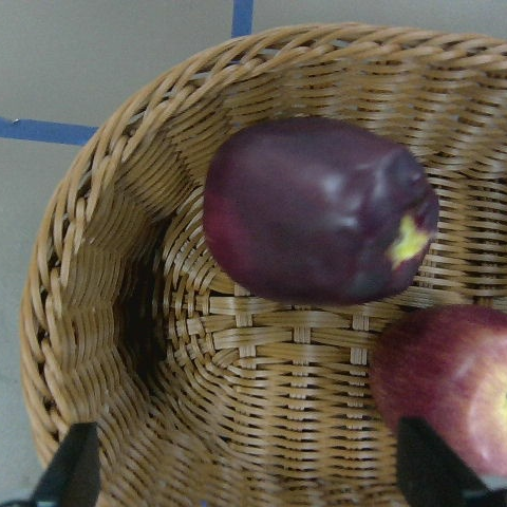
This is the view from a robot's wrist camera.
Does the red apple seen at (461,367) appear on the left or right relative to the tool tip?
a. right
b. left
a
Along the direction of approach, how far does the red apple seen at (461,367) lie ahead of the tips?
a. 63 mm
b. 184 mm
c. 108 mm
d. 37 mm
d
